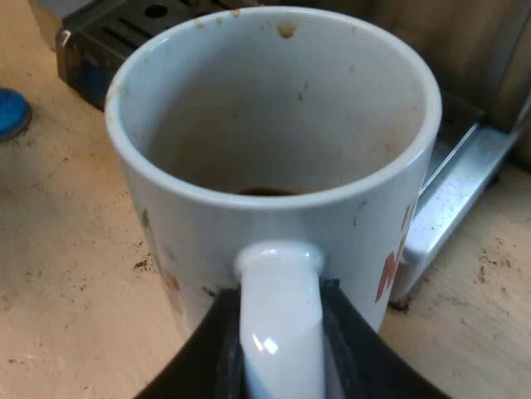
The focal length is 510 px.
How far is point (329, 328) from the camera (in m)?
0.092
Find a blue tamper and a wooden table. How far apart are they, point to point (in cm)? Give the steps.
Blue tamper: pixel (10, 112), depth: about 40.3 cm
Wooden table: pixel (66, 274), depth: about 34.1 cm
Difference across the image: about 13.8 cm
Depth difference = 40.3 - 34.1 = 6.2 cm
Straight-line distance = sqrt(difference across the image^2 + depth difference^2) = sqrt(13.8^2 + 6.2^2) = 15.1 cm
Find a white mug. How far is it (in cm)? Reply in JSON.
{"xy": [199, 233], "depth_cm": 10.9}
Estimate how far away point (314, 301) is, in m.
0.099
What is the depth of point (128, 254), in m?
0.352
